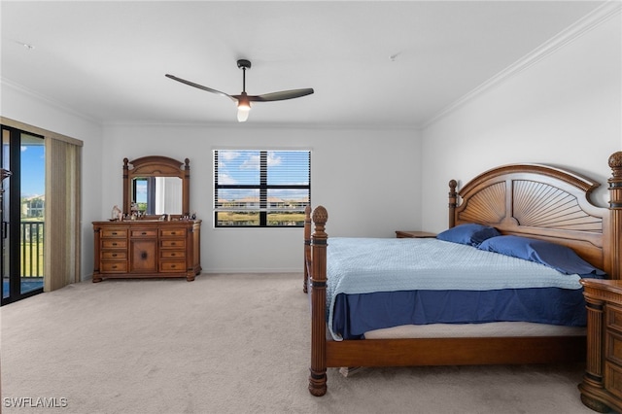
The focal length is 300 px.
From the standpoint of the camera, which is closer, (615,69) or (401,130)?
(615,69)

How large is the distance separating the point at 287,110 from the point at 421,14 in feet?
8.00

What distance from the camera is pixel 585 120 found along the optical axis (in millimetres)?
2352

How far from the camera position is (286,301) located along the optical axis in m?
3.62

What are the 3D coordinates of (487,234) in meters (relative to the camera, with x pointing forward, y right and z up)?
(3.17, 1.85, -0.29)

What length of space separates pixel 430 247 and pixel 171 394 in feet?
8.38

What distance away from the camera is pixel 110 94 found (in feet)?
12.3

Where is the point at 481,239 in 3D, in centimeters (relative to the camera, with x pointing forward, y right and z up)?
(315, 178, -34)

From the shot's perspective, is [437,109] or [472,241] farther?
[437,109]

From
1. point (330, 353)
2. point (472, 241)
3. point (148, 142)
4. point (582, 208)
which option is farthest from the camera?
point (148, 142)

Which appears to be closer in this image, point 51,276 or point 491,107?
point 491,107

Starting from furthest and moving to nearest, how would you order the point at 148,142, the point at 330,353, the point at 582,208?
1. the point at 148,142
2. the point at 582,208
3. the point at 330,353

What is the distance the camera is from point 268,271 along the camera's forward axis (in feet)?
16.8

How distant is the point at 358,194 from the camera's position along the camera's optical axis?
523cm

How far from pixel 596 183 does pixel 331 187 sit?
3454 mm

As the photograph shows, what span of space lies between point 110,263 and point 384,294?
14.1ft

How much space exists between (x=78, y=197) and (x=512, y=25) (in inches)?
219

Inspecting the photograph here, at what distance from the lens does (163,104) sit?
4086 mm

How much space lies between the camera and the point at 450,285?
6.48 ft

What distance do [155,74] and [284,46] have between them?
1505 mm

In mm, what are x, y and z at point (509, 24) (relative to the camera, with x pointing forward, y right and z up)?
(2283, 1501, 1376)

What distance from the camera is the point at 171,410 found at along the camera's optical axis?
5.85 feet

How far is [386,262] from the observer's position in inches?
87.5
